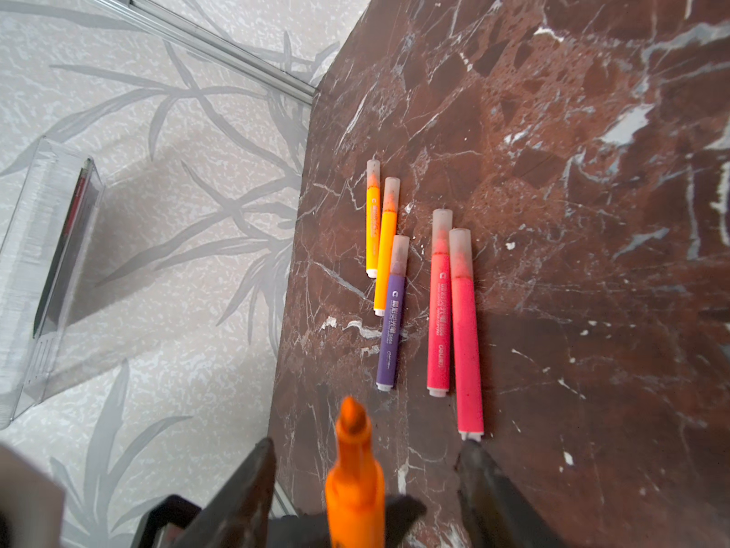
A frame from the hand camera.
Let me know the depth of the orange pen located at <353, 474>. Report lengths in m. Answer in a sentence.
Answer:
It's roughly 0.087 metres from the lens.
How far into the scene is the point at <436, 352>, counting from the camera (m)? Answer in a sentence.
Answer:
I'd estimate 0.225 metres.
Work out how much farther the point at <667, 26> lies from the camera than the point at <672, 440> does. Report lengths in m. Tell me briefly.
Answer:
0.026 metres.
For the point at <701, 489> and the point at <586, 218>, whose distance to the camera is larger? Answer in a sentence.
Answer:
The more distant is the point at <586, 218>.
